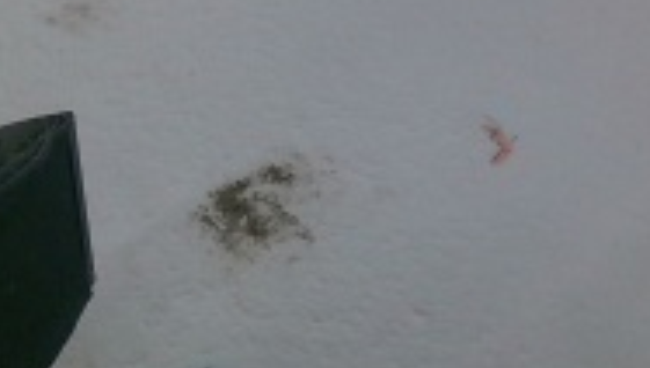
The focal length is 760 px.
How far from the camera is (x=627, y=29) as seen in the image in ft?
0.63

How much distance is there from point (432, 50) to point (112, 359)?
0.333 feet

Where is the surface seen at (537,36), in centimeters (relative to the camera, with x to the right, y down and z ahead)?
(5.5, -3.8, 18.9)

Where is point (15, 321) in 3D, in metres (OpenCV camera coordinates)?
(-0.031, 0.014, 0.081)

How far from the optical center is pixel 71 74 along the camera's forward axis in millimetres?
180

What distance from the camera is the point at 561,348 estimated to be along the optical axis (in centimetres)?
14.3

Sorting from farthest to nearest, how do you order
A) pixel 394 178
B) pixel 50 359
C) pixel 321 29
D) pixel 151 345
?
1. pixel 321 29
2. pixel 394 178
3. pixel 151 345
4. pixel 50 359

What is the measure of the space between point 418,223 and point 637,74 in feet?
0.24

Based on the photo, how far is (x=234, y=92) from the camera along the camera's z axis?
177mm

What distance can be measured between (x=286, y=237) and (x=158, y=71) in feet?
0.18

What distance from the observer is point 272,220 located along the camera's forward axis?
0.16 metres

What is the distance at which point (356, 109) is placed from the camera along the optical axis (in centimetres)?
17.5

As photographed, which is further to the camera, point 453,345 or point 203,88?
point 203,88

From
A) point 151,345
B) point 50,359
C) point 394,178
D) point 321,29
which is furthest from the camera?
point 321,29

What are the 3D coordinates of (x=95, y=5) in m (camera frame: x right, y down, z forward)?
(-0.058, -0.046, 0.193)

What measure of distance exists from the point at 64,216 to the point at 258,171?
0.245 ft

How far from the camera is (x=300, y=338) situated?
144 millimetres

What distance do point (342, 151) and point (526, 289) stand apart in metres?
0.05

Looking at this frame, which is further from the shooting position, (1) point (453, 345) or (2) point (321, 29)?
(2) point (321, 29)

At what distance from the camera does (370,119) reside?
0.17 m

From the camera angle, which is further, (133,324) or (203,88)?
(203,88)

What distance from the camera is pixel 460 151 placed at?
16.9cm

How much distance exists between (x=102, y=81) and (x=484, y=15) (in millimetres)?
97
